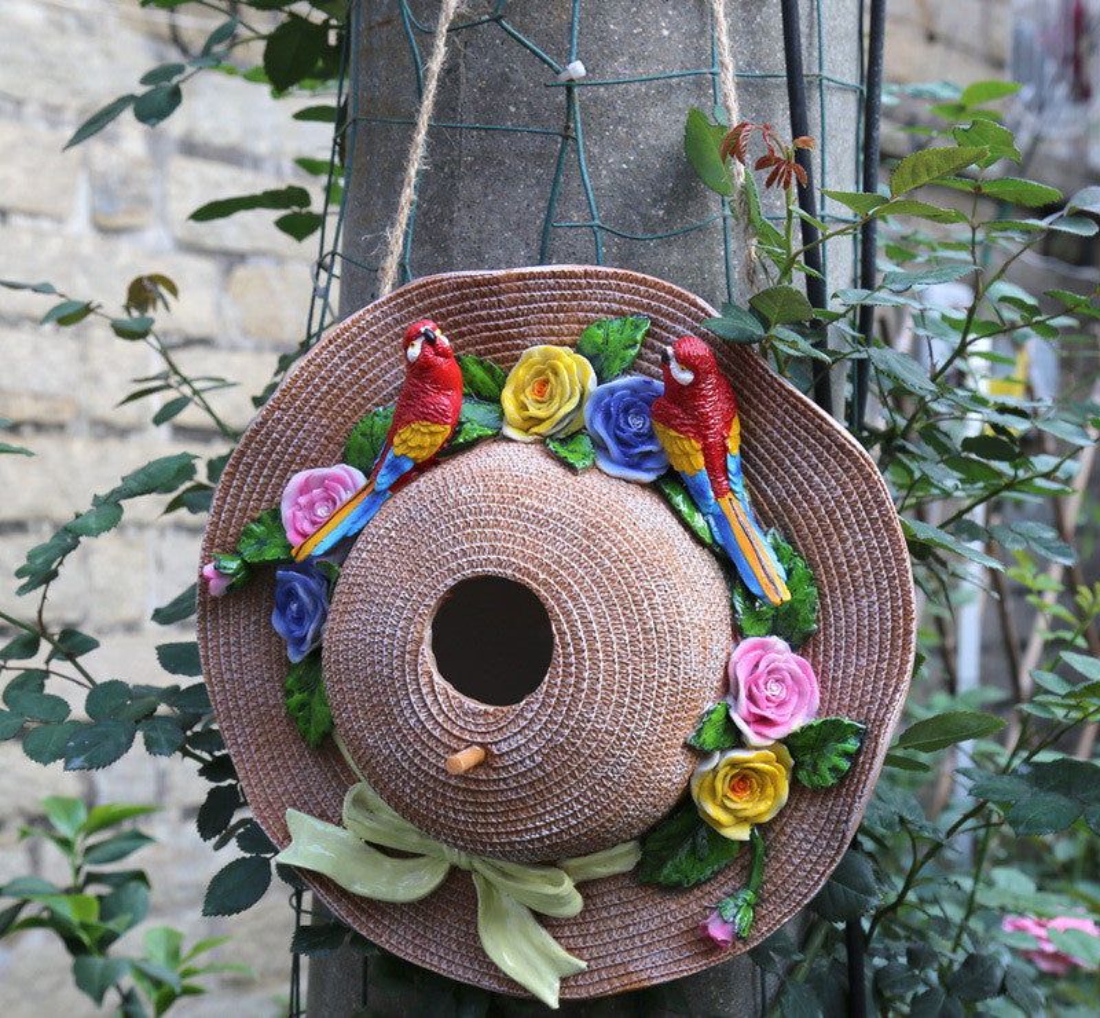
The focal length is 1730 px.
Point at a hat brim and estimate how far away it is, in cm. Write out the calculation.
Location: (787, 497)
Opposite edges: (270, 403), (864, 805)
Size in pixels = sqrt((864 - 270)^2 + (805 - 403)^2) = 717 px
True size ≈ 23.4 cm
Distance = focal length * true size / size in pixels = 1730 * 23.4 / 717 = 56.5 cm
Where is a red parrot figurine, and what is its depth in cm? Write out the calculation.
Location: (714, 460)
Opposite edges: (673, 347), (772, 603)
Size in pixels = sqrt((772 - 673)^2 + (603 - 347)^2) = 274 px
True size ≈ 8.6 cm
Distance = focal length * true size / size in pixels = 1730 * 8.6 / 274 = 54.3 cm
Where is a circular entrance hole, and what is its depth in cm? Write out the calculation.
Location: (492, 640)
Opposite edges: (468, 579), (517, 702)
Size in pixels = sqrt((517 - 468)^2 + (702 - 579)^2) = 132 px
True size ≈ 5.0 cm
Distance = focal length * true size / size in pixels = 1730 * 5.0 / 132 = 65.5 cm
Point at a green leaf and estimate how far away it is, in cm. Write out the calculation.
Location: (253, 202)
Opposite edges: (189, 216), (308, 193)
Size in pixels = sqrt((308 - 189)^2 + (216 - 193)^2) = 121 px
True size ≈ 5.4 cm
Distance = focal length * true size / size in pixels = 1730 * 5.4 / 121 = 77.2 cm
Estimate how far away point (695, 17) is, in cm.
60.8
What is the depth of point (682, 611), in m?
0.536
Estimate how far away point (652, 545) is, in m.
0.539
